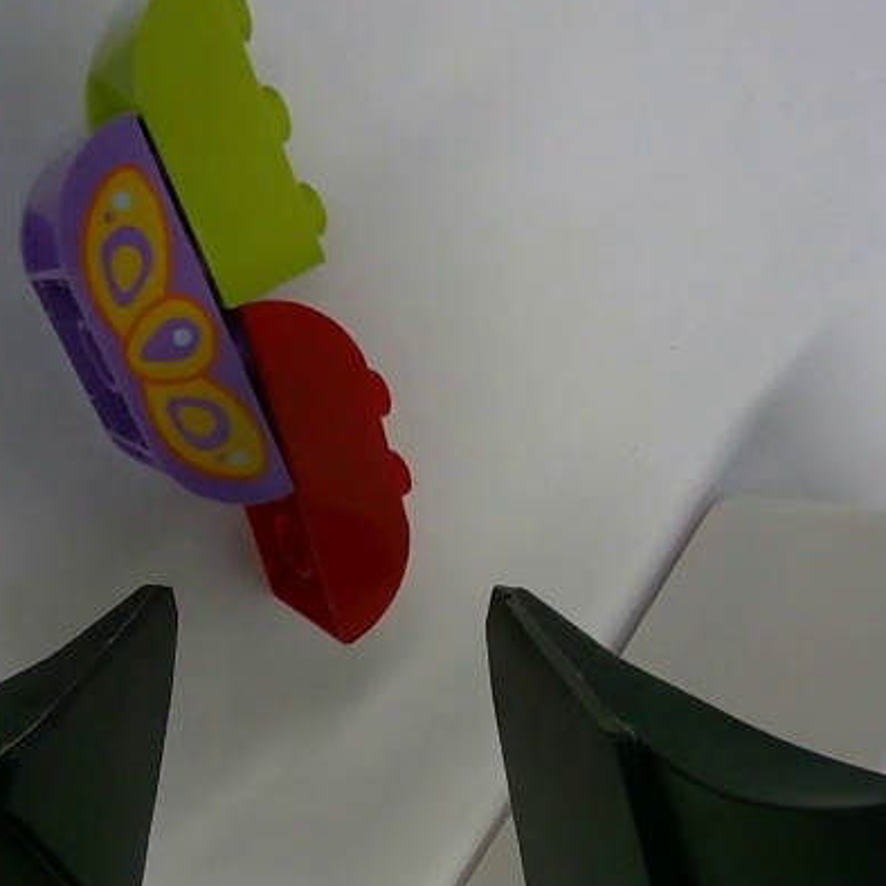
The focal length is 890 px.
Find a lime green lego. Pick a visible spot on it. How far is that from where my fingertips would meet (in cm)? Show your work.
Where the fingertips would meet: pixel (328, 619), depth ≈ 14.9 cm
Lime green lego: pixel (176, 68), depth ≈ 12.8 cm
Forward = object depth - fingertip depth = 12.8 - 14.9 = -2.1 cm
Right of the fingertips ≈ -2.2 cm
Down from the fingertips ≈ -8.3 cm
Total distance = sqrt(forward^2 + right^2 + down^2) = sqrt((-2.1)^2 + (-2.2)^2 + (-8.3)^2) = 8.8 cm
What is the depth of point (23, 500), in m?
0.157
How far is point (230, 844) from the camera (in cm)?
19.0
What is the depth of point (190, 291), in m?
0.133
